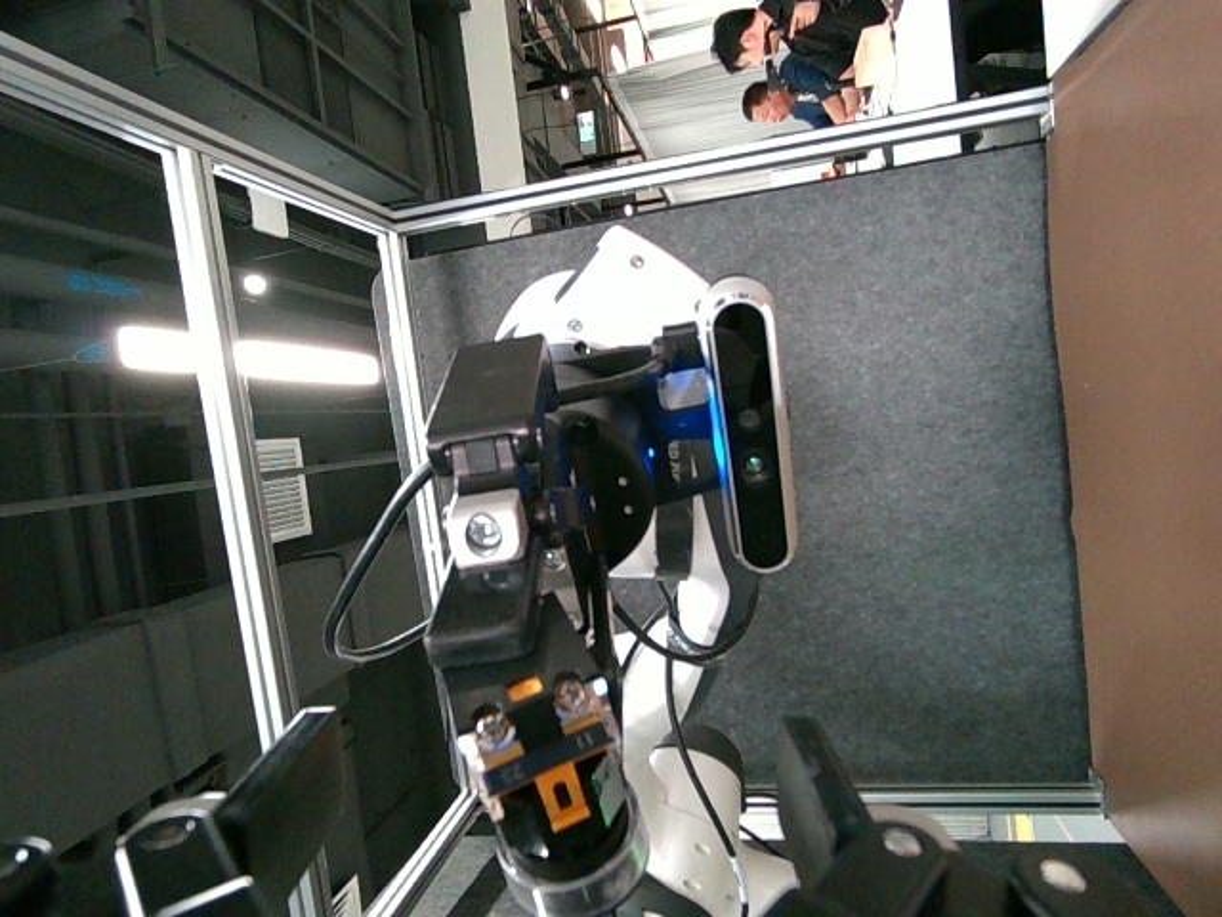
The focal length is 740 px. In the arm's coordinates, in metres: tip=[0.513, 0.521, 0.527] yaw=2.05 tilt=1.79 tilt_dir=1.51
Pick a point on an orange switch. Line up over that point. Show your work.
Orange switch: pixel (548, 759)
Spot straight below the gripper: right of the image
Error right in the image: about -0.015 m
Error up in the image: about 0.006 m
Image right, in the arm's axes = (cos(yaw), sin(yaw)) = (cos(2.05), sin(2.05)) = (-0.461, 0.887)
Image up, in the arm's axes = (-sin(yaw), cos(yaw)) = (-0.887, -0.461)
Move = error right * image right + error up * image up = -0.015 * (-0.461, 0.887) + 0.006 * (-0.887, -0.461) = (0.002, -0.016) m
Goal = tip + move = (0.513, 0.521) + (0.002, -0.016) = (0.515, 0.505) m
Distance to move = sqrt(0.002^2 + (-0.016)^2) = 0.016 m
Lined up to begin with (within 0.02 m)? 0.016 < 0.02, so yes
